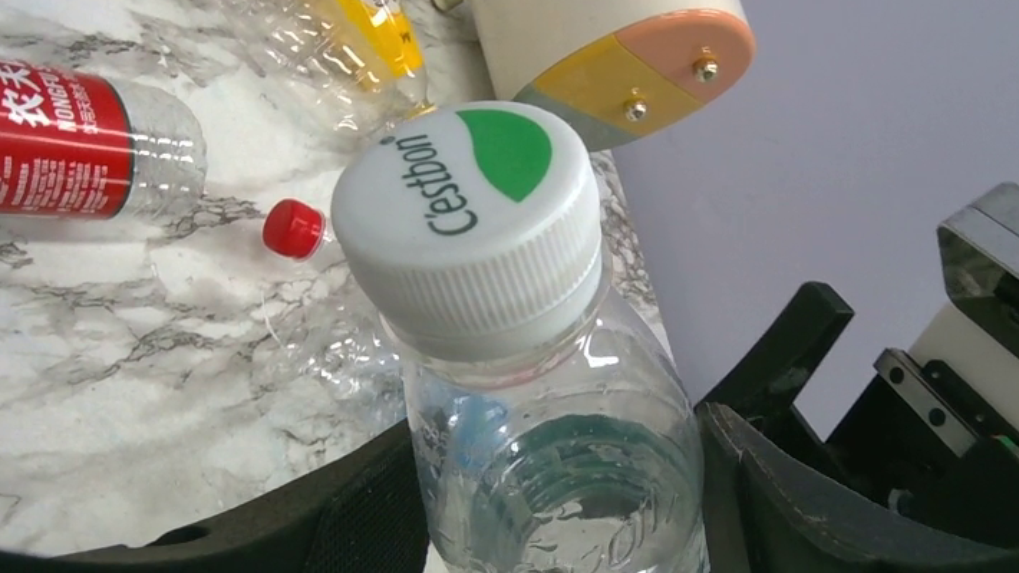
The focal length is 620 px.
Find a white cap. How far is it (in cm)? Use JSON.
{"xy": [465, 201], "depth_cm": 8.5}
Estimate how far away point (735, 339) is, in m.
0.861
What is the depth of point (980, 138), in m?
0.706
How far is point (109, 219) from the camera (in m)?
0.305
